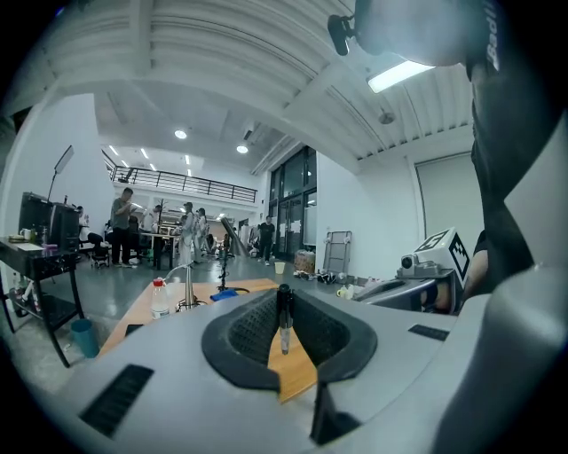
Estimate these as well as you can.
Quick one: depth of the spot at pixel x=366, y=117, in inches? Maybe 58.5 in.
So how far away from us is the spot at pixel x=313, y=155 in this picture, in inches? It's about 171.0 in away.
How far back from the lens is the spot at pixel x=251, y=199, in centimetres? It's 661.1 cm away.
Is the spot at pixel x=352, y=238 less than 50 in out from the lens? No.
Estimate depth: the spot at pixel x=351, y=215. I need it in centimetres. Estimated at 280.3 cm.
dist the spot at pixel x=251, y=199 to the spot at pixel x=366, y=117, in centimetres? That's roughly 588.9 cm.
